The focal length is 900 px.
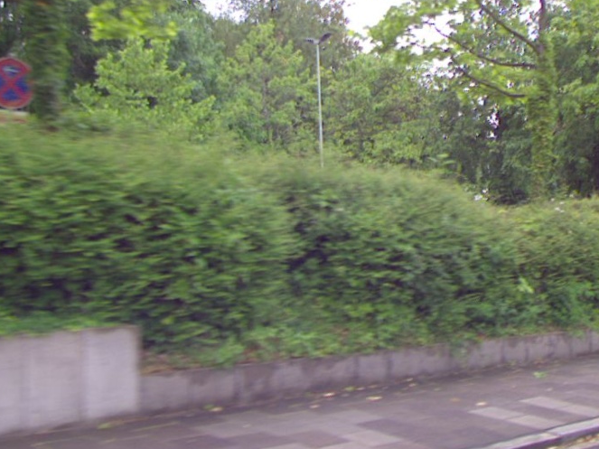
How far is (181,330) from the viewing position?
7881mm

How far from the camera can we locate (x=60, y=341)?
267 inches

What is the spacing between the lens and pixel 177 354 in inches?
306

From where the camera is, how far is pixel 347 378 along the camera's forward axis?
8824mm

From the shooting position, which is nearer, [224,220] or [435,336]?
[224,220]

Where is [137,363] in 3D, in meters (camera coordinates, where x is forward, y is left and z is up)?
(7.22, 1.31, -1.08)

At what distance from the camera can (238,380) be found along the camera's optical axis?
7.92 metres

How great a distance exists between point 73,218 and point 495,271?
5459 millimetres

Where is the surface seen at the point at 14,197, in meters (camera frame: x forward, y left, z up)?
(6.53, 2.08, 0.19)

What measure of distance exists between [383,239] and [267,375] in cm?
219

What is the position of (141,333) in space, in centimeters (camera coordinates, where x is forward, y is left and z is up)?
(731, 129, -86)

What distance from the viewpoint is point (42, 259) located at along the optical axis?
6.88 metres

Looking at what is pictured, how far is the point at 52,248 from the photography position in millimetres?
6945

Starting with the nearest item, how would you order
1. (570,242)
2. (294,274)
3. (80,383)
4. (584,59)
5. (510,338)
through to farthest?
(80,383)
(294,274)
(510,338)
(570,242)
(584,59)

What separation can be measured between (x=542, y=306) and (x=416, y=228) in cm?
202

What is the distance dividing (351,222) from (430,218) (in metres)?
1.11

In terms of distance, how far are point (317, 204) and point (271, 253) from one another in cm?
177

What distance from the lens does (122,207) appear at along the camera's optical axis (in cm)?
755

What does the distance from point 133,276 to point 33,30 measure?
8.72 ft

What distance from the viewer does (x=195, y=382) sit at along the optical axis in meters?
7.61

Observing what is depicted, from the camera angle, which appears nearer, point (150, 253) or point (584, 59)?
point (150, 253)

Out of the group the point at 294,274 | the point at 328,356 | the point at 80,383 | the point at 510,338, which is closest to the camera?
the point at 80,383

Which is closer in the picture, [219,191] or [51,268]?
[51,268]
